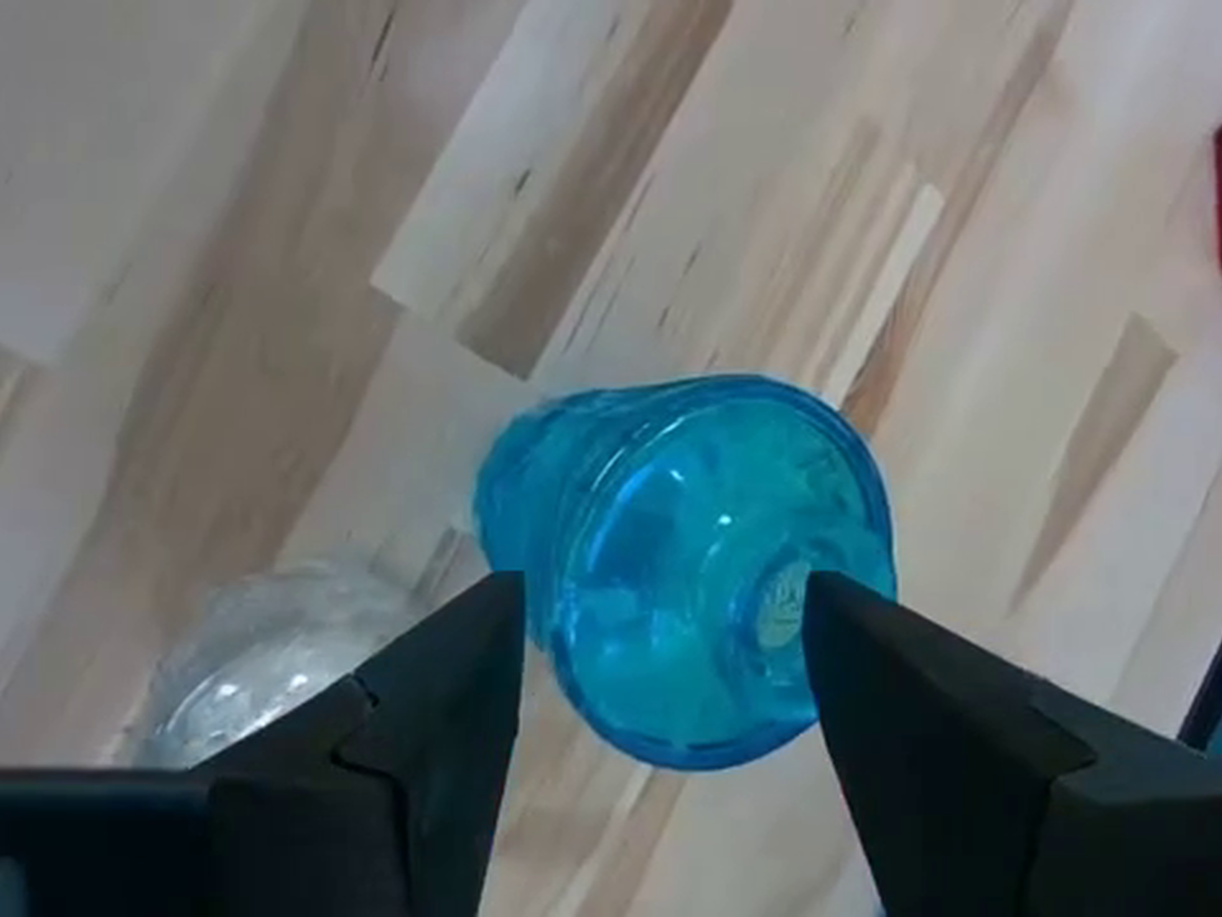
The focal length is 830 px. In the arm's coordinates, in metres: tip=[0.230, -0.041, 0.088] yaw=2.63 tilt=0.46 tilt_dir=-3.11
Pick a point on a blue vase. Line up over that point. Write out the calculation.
Blue vase: at (683, 566)
Where the gripper would land: (608, 571)
Offset right in the image ≈ 0.011 m
Offset up in the image ≈ 0.001 m
Image right, in the arm's axes = (cos(yaw), sin(yaw)) = (cos(2.63), sin(2.63)) = (-0.872, 0.490)
Image up, in the arm's axes = (-sin(yaw), cos(yaw)) = (-0.490, -0.872)
Move = offset right × image right + offset up × image up = 0.011 × (-0.872, 0.490) + 0.001 × (-0.490, -0.872) = (-0.010, 0.005) m
Target = tip + move = (0.230, -0.041) + (-0.010, 0.005) = (0.220, -0.036) m
Distance to move = √((-0.010)² + 0.005²) = 0.011 m
Lined up before moving (within 0.02 m)? 0.011 < 0.02, so yes
